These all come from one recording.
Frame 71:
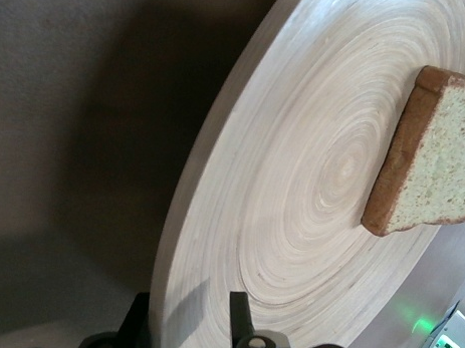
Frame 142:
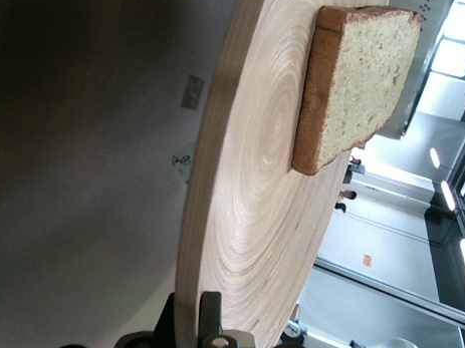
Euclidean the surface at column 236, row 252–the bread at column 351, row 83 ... 11.4 cm.
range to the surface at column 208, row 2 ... 24.2 cm.
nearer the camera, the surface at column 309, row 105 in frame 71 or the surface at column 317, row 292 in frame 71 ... The surface at column 309, row 105 in frame 71.
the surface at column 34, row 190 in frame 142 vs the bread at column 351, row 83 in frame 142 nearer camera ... The surface at column 34, row 190 in frame 142.
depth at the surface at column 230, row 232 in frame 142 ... 18.5 cm.
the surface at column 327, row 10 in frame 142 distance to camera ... 18.8 cm.
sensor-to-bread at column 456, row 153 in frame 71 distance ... 26.2 cm.
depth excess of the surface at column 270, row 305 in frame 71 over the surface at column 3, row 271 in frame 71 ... 10.0 cm.
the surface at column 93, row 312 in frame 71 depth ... 16.4 cm.
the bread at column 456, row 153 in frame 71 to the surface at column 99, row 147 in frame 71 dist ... 23.5 cm.
